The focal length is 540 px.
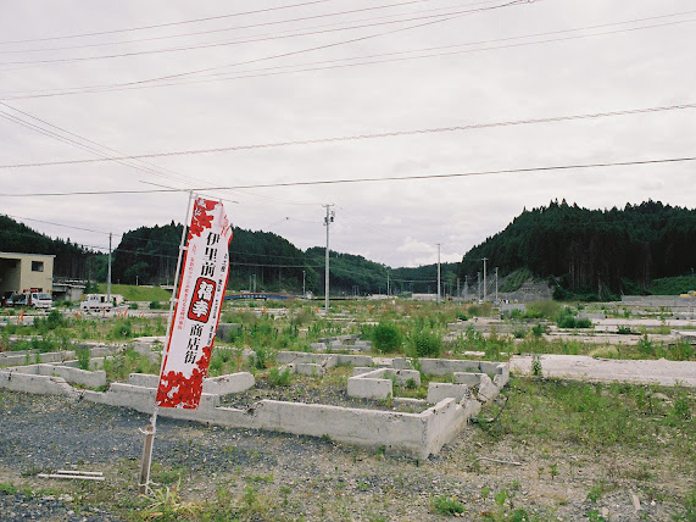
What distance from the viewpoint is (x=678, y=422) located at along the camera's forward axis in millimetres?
9162

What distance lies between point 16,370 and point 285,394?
657 cm

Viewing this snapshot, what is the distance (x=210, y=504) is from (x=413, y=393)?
6360 millimetres

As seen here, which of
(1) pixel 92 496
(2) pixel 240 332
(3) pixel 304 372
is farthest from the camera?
(2) pixel 240 332

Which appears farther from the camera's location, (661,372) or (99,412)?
(661,372)

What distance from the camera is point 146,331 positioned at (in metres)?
24.0

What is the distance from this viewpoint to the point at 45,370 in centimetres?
1249

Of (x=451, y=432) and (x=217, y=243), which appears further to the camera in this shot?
(x=451, y=432)

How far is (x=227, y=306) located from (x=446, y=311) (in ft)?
64.7

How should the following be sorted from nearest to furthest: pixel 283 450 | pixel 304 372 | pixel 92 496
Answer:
pixel 92 496 → pixel 283 450 → pixel 304 372

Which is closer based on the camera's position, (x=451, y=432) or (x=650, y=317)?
(x=451, y=432)

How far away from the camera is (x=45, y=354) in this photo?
14948 millimetres

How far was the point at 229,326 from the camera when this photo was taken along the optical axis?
22382mm

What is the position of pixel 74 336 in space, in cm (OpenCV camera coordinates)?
(-1124, 309, 2183)

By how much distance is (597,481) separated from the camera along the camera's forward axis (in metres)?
6.46

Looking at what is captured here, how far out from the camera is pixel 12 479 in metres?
6.05

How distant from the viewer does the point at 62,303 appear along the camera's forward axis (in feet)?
167

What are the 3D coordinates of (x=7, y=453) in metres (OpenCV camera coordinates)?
(-4.55, 2.57, 7.07)

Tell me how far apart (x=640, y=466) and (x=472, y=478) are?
2.29m

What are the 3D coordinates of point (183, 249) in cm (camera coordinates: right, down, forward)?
(-175, -12, 566)

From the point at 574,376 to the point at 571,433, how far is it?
17.9 feet

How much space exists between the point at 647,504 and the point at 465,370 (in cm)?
739

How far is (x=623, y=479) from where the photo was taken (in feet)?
21.3
